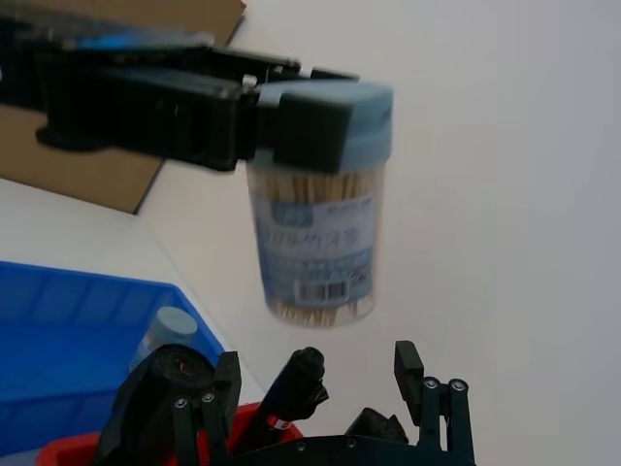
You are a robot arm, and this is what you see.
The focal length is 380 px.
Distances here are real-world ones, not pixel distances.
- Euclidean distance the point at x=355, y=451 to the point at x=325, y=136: 3.4 in
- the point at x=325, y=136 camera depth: 4.5 in
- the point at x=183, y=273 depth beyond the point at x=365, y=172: 23.4 in
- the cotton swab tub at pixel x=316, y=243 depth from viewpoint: 5.5 in
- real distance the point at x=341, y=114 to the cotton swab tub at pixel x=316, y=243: 1.9 in
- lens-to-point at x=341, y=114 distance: 4.4 in
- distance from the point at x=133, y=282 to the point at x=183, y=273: 10.1 in
